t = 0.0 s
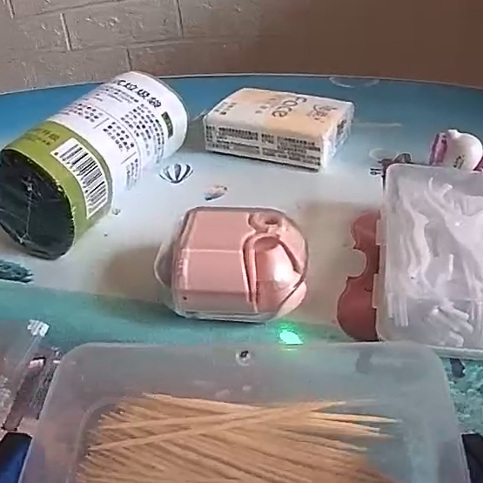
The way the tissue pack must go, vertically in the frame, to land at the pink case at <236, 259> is down.
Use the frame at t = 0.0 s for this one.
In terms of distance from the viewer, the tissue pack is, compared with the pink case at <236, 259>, farther.
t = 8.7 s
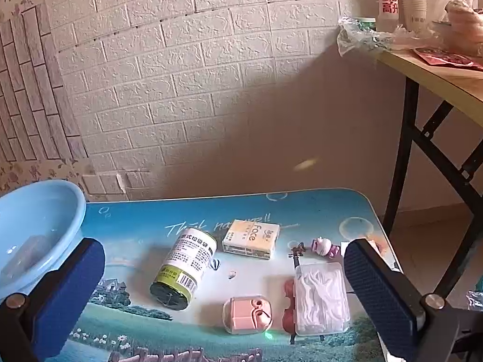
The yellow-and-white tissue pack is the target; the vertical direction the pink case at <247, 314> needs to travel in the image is up.
